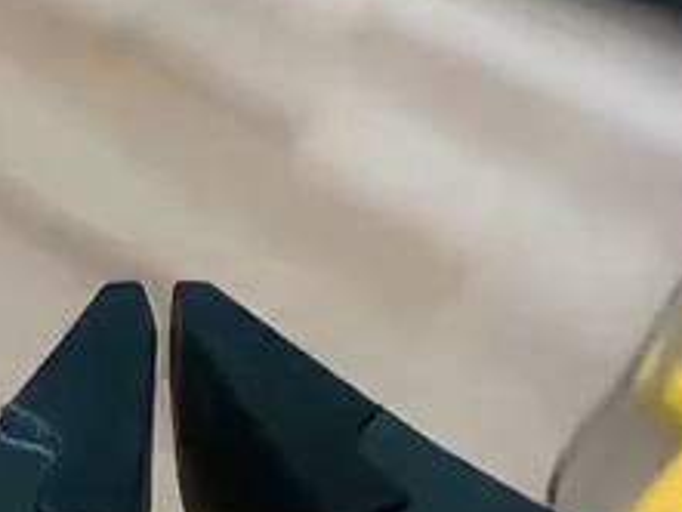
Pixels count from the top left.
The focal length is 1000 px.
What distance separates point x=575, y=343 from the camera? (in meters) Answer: I'd say 0.418 meters.
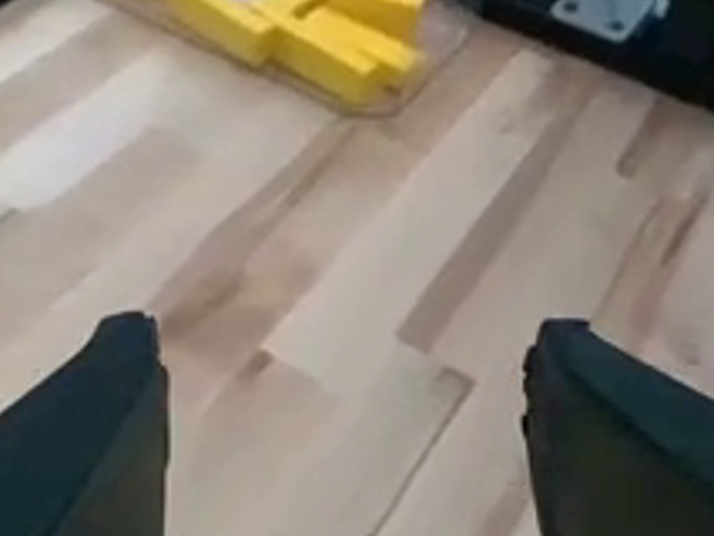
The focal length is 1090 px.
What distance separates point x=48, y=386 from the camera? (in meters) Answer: I'd say 0.087 meters.
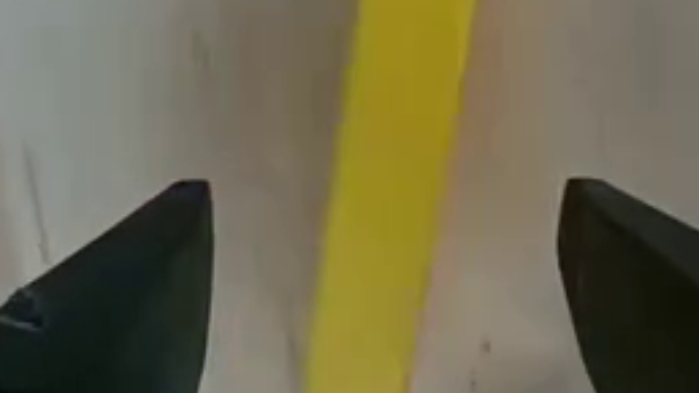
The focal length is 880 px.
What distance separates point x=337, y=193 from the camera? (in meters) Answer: I'd say 0.131 meters.
